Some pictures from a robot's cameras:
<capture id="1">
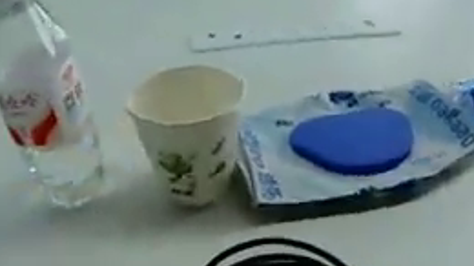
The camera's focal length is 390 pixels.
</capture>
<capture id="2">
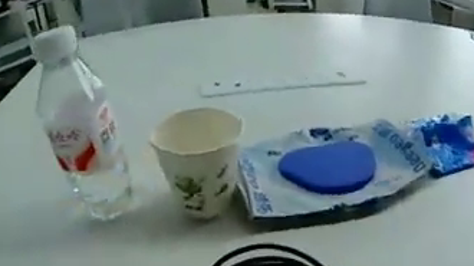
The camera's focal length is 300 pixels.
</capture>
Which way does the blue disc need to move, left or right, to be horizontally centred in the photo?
left
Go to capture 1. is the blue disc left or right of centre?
right
